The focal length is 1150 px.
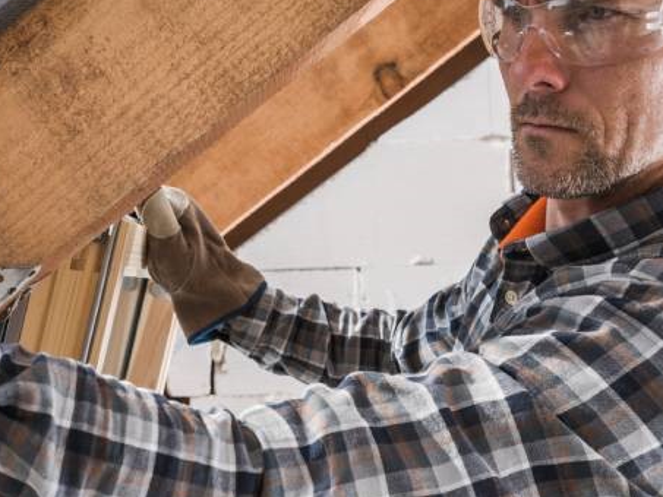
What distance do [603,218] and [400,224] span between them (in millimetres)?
1730

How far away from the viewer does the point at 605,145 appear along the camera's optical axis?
1.28 meters

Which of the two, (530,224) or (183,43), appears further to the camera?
(530,224)

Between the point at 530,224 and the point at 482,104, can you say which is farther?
the point at 482,104

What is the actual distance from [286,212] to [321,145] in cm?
61

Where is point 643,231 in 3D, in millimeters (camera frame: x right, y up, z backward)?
(319, 19, -1256)

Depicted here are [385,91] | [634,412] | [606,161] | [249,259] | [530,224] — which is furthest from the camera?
[249,259]

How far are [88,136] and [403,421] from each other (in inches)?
15.9

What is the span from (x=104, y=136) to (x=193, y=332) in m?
0.74

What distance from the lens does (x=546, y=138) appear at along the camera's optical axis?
1.29 meters

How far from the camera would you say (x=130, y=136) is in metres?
1.07

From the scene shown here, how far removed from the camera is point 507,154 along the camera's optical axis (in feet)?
9.84

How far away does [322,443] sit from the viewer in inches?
33.5

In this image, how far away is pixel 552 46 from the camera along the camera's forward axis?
4.16ft

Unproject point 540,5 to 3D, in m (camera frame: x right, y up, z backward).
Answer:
(0.22, 0.27, -1.28)

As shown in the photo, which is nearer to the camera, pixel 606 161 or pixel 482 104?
pixel 606 161

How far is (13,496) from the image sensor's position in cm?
75

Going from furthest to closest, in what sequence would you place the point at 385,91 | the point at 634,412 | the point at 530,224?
the point at 385,91, the point at 530,224, the point at 634,412

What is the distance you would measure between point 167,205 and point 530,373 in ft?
2.74

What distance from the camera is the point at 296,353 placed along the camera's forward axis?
1.76 metres

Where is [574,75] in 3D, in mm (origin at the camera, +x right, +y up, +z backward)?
(256, 187, -1270)

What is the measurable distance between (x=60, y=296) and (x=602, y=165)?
34.8 inches

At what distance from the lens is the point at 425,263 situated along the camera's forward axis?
9.81ft
